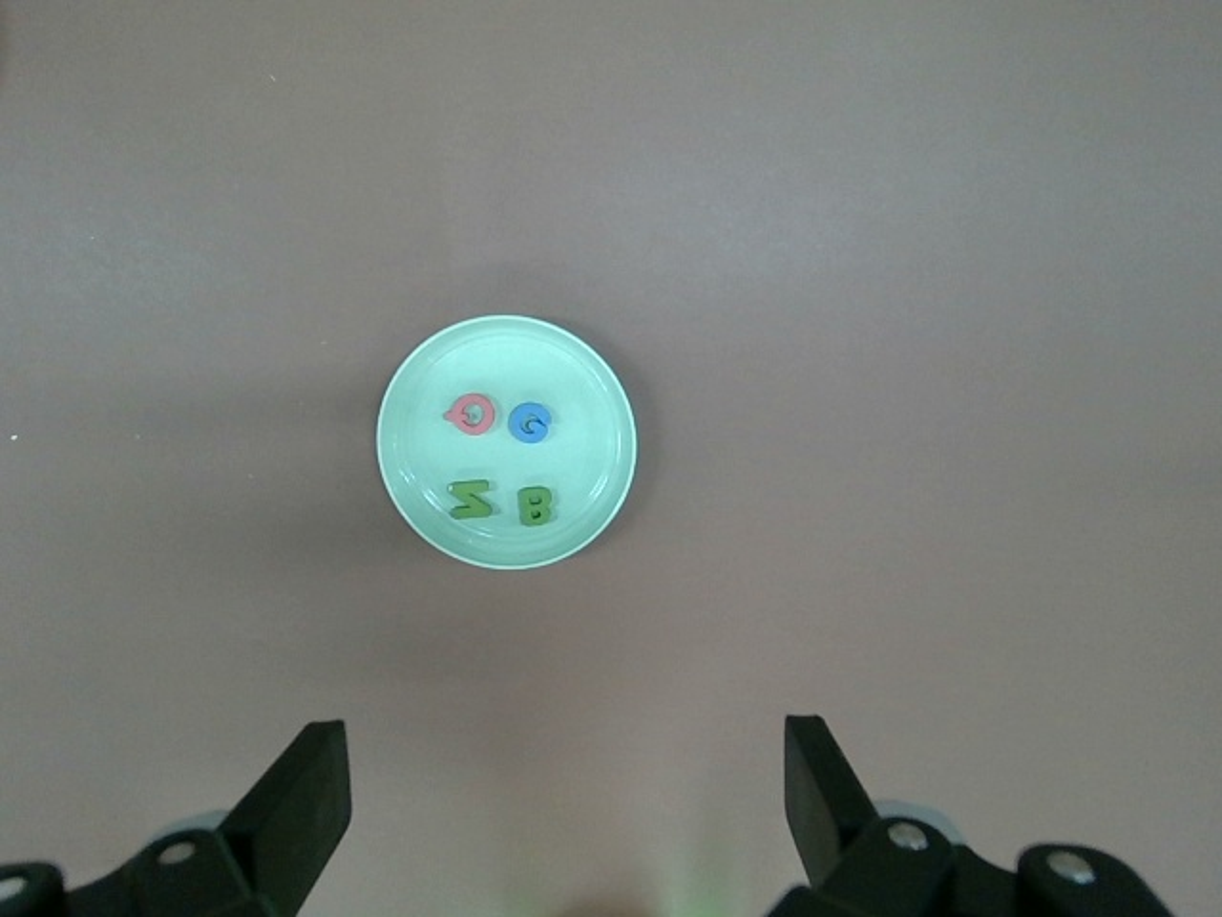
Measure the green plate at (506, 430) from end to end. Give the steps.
True size ~ 19.7 cm
Edges: (377, 442), (634, 442)
Apparent size = 634 - 377 = 257 px
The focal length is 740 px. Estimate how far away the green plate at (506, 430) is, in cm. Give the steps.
Depth = focal length * true size / apparent size = 740 * 19.7 / 257 = 56.7 cm
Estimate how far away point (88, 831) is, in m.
0.67
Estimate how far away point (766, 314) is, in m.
0.57
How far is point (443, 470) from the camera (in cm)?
59.0
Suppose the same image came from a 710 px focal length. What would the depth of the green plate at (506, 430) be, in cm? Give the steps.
Depth = focal length * true size / apparent size = 710 * 19.7 / 257 = 54.4 cm
